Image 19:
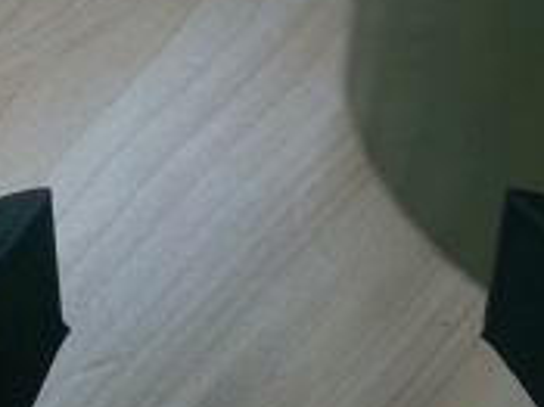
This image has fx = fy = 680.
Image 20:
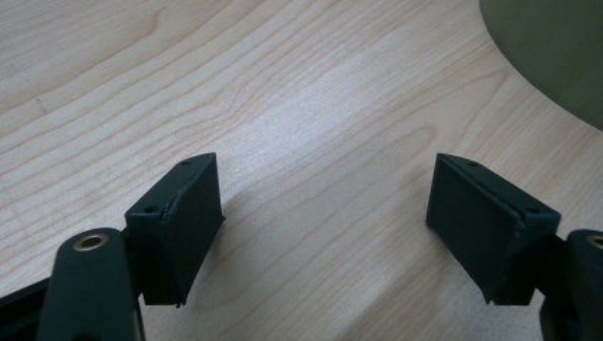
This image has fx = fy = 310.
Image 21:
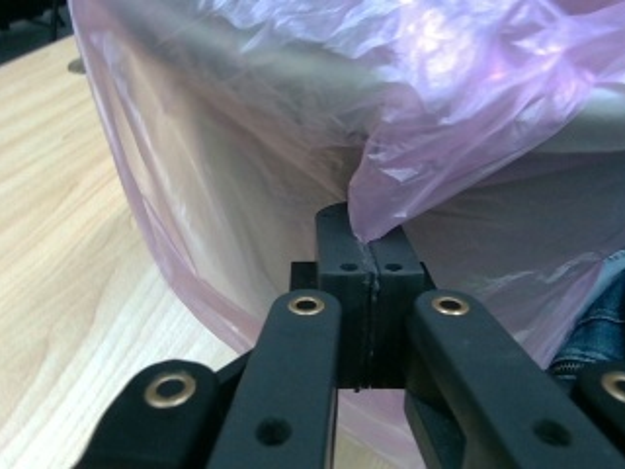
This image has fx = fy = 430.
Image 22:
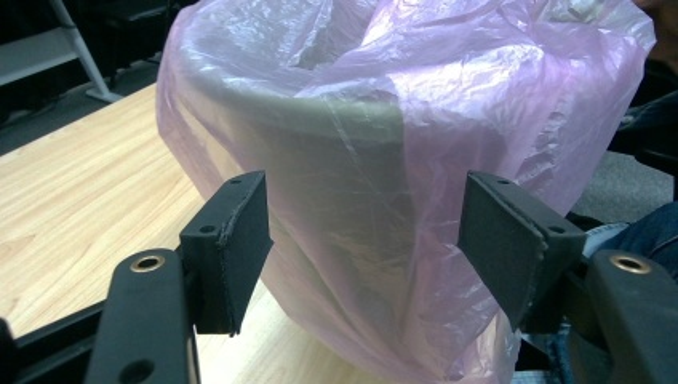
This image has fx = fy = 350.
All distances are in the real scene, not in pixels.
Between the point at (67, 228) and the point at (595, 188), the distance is 151.4 centimeters.
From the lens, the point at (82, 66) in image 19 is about 17.7 centimeters away.
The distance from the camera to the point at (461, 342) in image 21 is 6.5 centimeters.
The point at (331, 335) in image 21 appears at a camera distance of 6.8 centimeters.
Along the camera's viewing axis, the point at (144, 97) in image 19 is 17.3 centimeters out.
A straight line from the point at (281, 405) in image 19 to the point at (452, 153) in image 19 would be 6.2 centimeters long.
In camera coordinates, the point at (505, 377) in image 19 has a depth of 14.0 centimeters.
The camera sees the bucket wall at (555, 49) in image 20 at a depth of 11.7 centimeters.
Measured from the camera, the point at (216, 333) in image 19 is 14.0 centimeters away.
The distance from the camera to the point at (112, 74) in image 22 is 202.8 centimeters.
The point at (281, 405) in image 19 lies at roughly 13.3 centimeters from the camera.
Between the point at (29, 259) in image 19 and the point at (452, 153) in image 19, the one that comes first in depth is the point at (29, 259) in image 19.
